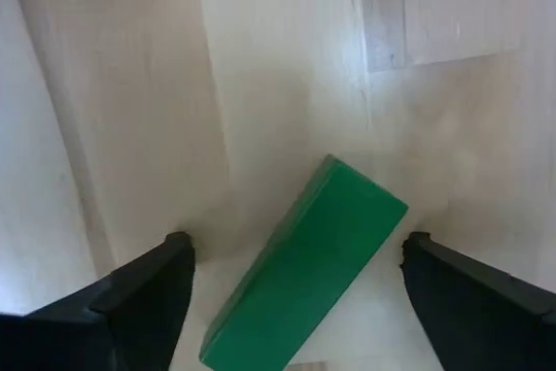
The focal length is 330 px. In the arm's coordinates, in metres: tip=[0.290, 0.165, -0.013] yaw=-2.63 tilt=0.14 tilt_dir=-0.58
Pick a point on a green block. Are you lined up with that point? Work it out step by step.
Green block: pixel (304, 265)
Going straight down, the gripper lands at: (300, 246)
Error right in the picture ≈ 0.001 m
Error up in the picture ≈ 0.002 m
Picture right, in the arm's axes = (cos(yaw), sin(yaw)) = (cos(-2.63), sin(-2.63)) = (-0.872, -0.490)
Picture up, in the arm's axes = (-sin(yaw), cos(yaw)) = (0.490, -0.872)
Move = error right · picture right + error up · picture up = 0.001 · (-0.872, -0.490) + 0.002 · (0.490, -0.872) = (0.000, -0.002) m
New position = tip + move = (0.290, 0.165) + (0.000, -0.002) = (0.290, 0.163) m
Distance to move = √(0.000² + (-0.002)²) = 0.002 m
Lined up (within 0.02 m)? 0.002 < 0.02, so yes
